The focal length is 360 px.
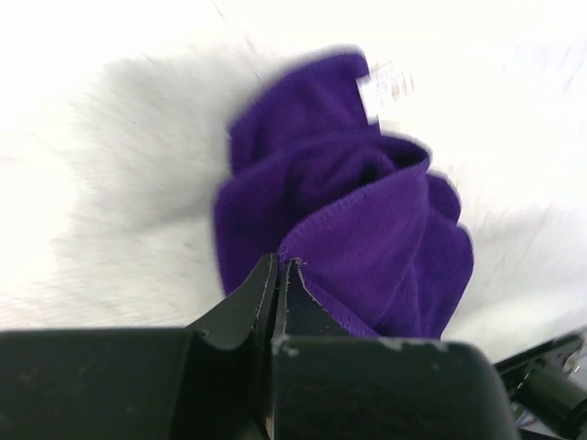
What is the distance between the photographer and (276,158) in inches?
7.57

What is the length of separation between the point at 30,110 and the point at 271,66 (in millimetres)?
112

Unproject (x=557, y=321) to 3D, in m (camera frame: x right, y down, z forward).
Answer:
(0.317, 0.116, 0.425)

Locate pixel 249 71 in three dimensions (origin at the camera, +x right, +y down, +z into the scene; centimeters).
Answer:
(-2.2, -7.8, 18.3)

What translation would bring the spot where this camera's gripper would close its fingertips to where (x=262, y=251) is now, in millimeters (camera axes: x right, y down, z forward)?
(-12, -1, 60)

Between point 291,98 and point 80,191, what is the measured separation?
0.115m

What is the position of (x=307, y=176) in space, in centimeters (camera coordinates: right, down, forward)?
(0.9, -2.7, 20.1)

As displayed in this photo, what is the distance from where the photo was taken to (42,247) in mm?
175

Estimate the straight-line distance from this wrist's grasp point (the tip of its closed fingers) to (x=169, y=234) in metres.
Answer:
0.080

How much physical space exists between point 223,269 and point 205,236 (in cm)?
2.2

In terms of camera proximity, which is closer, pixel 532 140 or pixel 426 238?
pixel 426 238

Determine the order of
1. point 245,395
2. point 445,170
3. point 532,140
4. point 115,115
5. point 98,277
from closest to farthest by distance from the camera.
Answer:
point 245,395
point 115,115
point 98,277
point 445,170
point 532,140

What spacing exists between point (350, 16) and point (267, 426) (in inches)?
7.82

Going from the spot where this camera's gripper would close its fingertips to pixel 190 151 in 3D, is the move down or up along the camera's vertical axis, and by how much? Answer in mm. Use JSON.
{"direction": "up", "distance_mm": 55}

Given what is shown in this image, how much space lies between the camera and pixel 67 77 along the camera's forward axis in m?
0.154

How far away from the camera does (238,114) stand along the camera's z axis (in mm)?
189

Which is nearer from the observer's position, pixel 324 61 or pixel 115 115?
pixel 115 115

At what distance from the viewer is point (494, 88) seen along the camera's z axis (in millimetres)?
253

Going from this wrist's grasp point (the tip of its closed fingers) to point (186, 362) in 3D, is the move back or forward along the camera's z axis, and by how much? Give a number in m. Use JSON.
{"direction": "back", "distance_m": 0.113}

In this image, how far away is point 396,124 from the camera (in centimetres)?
23.1

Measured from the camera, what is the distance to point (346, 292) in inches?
8.37

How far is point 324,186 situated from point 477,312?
243 millimetres

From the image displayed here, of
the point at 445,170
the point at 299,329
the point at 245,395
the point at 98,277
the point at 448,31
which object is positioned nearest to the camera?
the point at 245,395

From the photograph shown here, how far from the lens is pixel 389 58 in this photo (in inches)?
8.34

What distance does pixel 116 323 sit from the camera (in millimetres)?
204

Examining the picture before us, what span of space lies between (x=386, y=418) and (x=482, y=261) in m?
0.336
